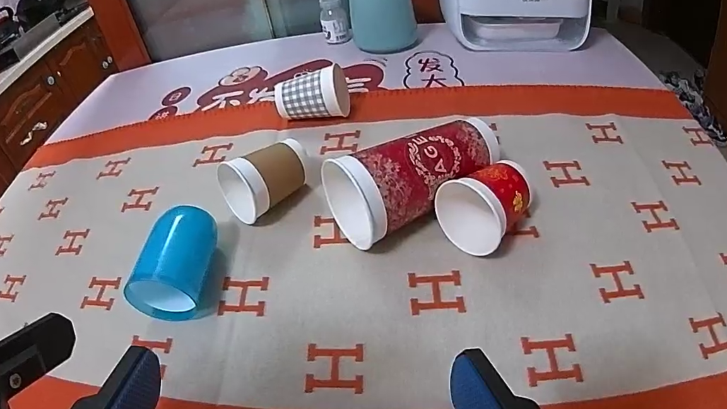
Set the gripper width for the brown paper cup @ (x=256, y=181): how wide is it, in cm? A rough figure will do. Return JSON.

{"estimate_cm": 6}

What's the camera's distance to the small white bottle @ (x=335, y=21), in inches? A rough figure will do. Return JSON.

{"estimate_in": 28}

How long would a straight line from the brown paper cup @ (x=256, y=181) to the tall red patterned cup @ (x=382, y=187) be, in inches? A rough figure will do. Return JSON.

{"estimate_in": 5}

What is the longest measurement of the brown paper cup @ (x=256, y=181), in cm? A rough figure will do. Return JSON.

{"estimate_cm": 10}

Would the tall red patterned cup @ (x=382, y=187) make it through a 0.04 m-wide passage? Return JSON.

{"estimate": false}

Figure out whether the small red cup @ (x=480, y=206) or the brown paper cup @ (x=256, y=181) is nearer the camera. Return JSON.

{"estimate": "small red cup"}

